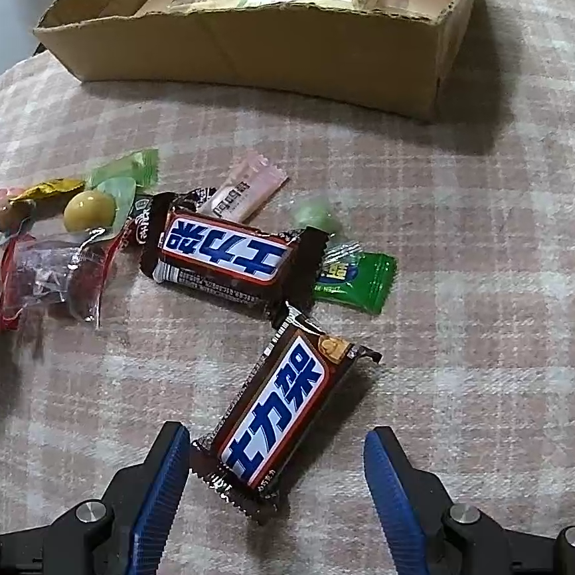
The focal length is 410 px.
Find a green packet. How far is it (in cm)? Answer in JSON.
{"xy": [354, 282], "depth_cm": 15.4}
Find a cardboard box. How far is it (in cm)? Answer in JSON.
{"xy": [271, 43], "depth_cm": 14.7}
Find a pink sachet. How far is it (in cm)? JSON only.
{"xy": [245, 192], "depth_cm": 17.7}
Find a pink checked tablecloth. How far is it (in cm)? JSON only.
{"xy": [570, 242], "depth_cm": 13.8}
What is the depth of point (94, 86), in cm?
23.2
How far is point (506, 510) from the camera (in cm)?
12.4
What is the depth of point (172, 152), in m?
0.198
